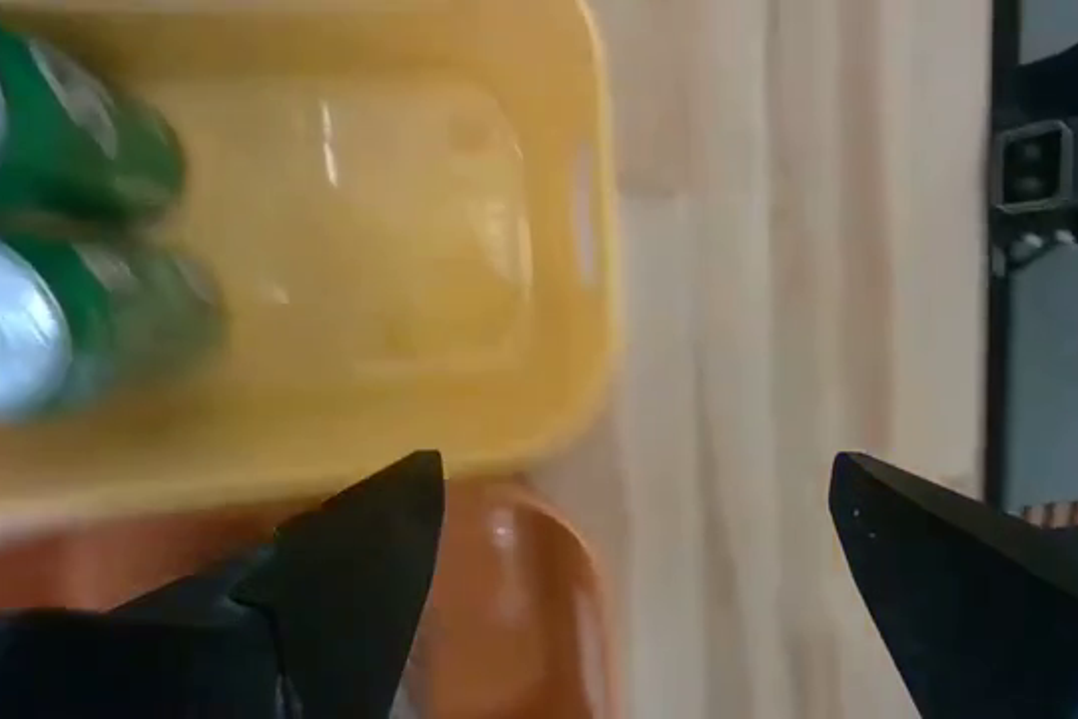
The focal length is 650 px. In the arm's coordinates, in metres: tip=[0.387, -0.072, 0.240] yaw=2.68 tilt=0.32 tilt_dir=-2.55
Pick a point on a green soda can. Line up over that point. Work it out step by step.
Green soda can: pixel (72, 318)
Spot straight below the gripper: (531, 368)
Error right in the picture ≈ -0.157 m
Error up in the picture ≈ 0.027 m
Picture right, in the arm's axes = (cos(yaw), sin(yaw)) = (cos(2.68), sin(2.68)) = (-0.895, 0.445)
Picture up, in the arm's axes = (-sin(yaw), cos(yaw)) = (-0.445, -0.895)
Move = error right × picture right + error up × picture up = -0.157 × (-0.895, 0.445) + 0.027 × (-0.445, -0.895) = (0.129, -0.094) m
Goal = tip + move = (0.387, -0.072) + (0.129, -0.094) = (0.516, -0.166) m
Distance to move = √(0.129² + (-0.094)²) = 0.160 m
Lined up before the move (within 0.02 m)? 0.160 ≥ 0.02, so no
